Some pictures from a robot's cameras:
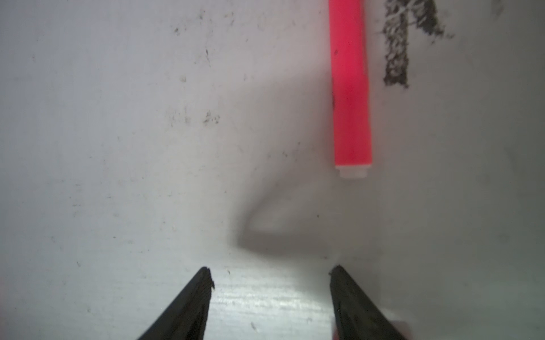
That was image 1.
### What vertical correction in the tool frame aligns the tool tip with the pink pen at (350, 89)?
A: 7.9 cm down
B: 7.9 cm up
B: 7.9 cm up

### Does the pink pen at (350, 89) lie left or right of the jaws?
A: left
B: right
B: right

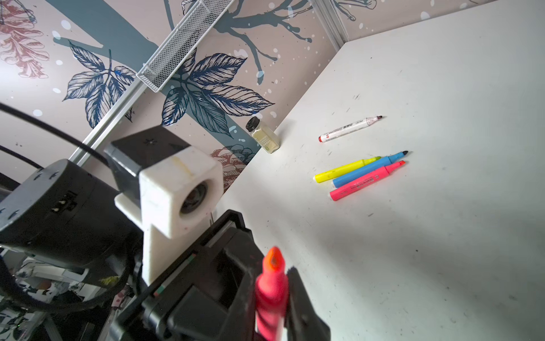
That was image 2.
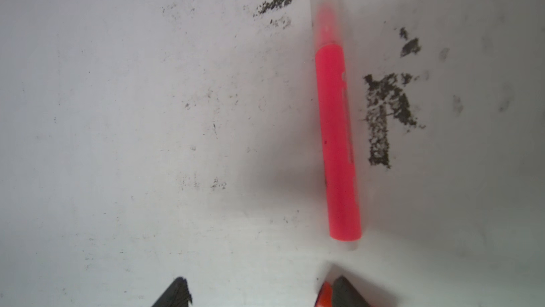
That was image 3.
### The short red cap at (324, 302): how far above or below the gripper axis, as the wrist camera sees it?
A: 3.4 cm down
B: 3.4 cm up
A: 3.4 cm down

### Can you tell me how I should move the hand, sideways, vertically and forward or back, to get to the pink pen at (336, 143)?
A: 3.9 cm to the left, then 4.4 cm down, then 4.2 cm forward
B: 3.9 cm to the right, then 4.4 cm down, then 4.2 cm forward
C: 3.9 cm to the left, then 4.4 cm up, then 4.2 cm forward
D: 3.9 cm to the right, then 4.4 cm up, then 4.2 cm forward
D: 3.9 cm to the right, then 4.4 cm up, then 4.2 cm forward

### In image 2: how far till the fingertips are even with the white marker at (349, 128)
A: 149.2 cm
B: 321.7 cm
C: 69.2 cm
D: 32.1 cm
D: 32.1 cm

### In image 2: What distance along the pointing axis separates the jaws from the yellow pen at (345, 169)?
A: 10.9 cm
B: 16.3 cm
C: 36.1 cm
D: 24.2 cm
D: 24.2 cm

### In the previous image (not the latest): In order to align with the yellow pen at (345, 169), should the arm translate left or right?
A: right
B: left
A: right

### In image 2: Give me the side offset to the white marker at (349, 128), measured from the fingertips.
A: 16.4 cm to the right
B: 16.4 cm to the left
A: 16.4 cm to the right

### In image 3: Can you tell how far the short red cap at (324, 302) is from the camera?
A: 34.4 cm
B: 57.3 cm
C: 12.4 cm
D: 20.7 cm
C: 12.4 cm

